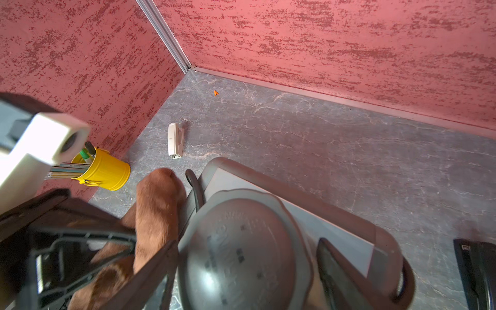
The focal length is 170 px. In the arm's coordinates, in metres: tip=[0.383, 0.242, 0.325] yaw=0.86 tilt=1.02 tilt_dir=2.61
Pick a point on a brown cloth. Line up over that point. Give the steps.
Brown cloth: at (150, 216)
Spot straight below the gripper: (245, 251)
Offset right in the picture ≈ -0.090 m
Offset up in the picture ≈ 0.026 m
Picture right, in the arm's axes = (cos(yaw), sin(yaw)) = (cos(0.86), sin(0.86)) = (0.652, 0.758)
Picture up, in the arm's axes = (-sin(yaw), cos(yaw)) = (-0.758, 0.652)
Move = offset right × picture right + offset up × picture up = -0.090 × (0.652, 0.758) + 0.026 × (-0.758, 0.652) = (-0.078, -0.051) m
Goal = tip + move = (0.383, 0.242) + (-0.078, -0.051) = (0.305, 0.191) m
Distance to move = √((-0.078)² + (-0.051)²) = 0.093 m
Already lined up (within 0.02 m)? 0.093 ≥ 0.02, so no
